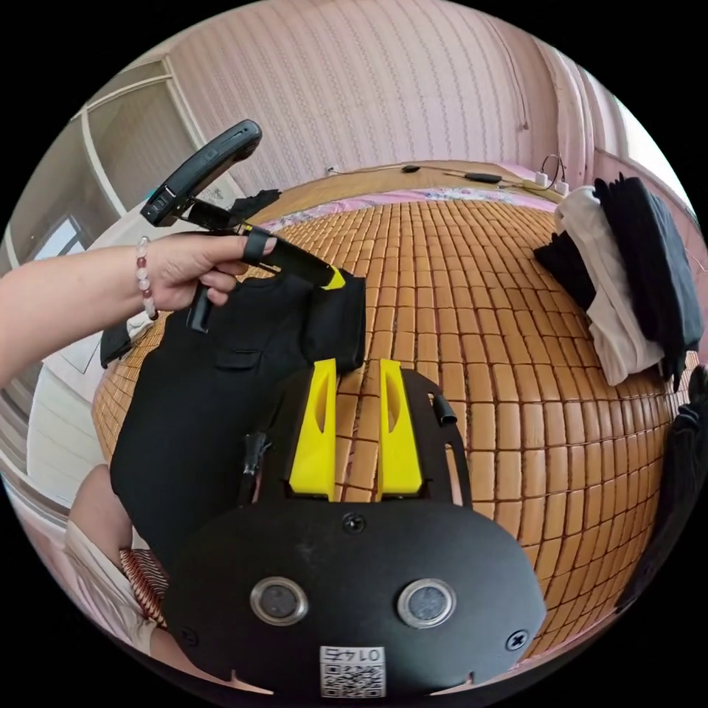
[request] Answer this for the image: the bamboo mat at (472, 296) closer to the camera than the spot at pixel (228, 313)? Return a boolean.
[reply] true
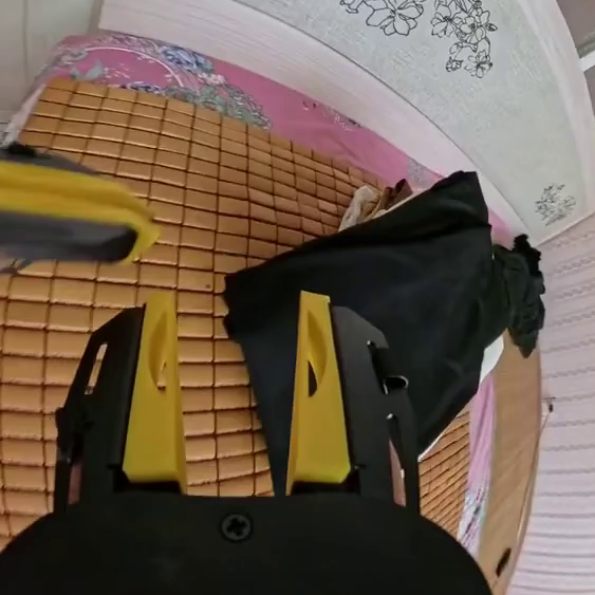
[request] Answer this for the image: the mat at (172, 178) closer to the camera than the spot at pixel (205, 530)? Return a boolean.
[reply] false
